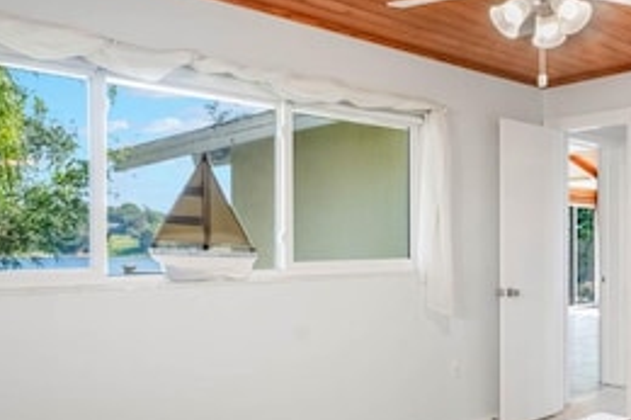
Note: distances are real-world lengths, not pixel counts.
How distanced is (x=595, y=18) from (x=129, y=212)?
247 cm

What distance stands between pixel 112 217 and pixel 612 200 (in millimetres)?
4578

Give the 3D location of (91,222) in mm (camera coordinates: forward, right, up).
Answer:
(3384, -918, -64)

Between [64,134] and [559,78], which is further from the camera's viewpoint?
[559,78]

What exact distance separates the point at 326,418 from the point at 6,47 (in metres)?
2.27

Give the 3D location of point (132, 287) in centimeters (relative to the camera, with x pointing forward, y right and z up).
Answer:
(339, -76, -35)

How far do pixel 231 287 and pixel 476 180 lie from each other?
188cm

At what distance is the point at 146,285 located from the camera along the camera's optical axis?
3426 mm

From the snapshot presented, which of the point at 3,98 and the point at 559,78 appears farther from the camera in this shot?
the point at 559,78

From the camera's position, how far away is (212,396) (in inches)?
140

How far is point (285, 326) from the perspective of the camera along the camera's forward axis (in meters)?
3.81

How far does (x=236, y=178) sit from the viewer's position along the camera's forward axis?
12.6ft

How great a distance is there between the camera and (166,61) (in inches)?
136

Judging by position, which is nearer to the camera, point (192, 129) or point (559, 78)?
point (192, 129)

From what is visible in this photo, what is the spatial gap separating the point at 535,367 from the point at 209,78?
9.33 feet

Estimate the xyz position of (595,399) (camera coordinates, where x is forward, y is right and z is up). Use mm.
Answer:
(5404, 2281, -1554)

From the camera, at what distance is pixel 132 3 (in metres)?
3.45

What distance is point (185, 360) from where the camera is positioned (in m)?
3.49

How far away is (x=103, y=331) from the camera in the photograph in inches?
130

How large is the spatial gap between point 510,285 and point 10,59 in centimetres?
307

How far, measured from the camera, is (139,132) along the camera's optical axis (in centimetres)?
357
